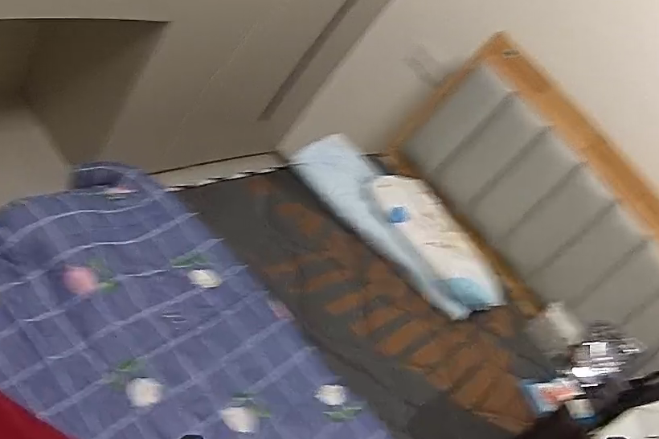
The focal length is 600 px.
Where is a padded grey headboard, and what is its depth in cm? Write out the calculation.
Location: (513, 159)
Edge pixels: (537, 300), (651, 188)
Apparent size = sqrt((651 - 537)^2 + (300 - 188)^2) = 160 px
Physical size ≈ 54.2 cm
Distance = focal length * physical size / apparent size = 600 * 54.2 / 160 = 203.2 cm
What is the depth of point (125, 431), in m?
0.76
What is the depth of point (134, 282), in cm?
90.2
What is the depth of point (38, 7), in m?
0.98
